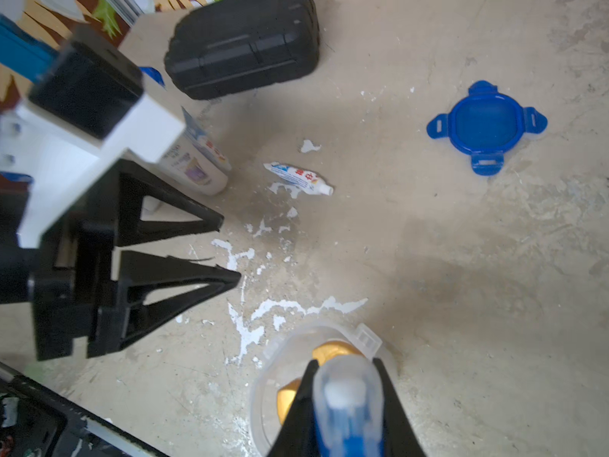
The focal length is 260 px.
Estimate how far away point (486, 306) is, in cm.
25.5
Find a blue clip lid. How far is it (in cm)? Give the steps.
Position in the image: (487, 121)
Edges: (462, 99), (508, 150)
Span in pixels = sqrt((508 - 462)**2 + (150 - 99)**2) = 69 px
True span ~ 8.6 cm
Distance = focal length * true span / span in pixels = 260 * 8.6 / 69 = 32.4 cm
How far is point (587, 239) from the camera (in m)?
0.254
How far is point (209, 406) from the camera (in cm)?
28.7
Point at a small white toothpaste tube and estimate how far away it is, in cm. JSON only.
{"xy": [302, 178], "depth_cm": 34.0}
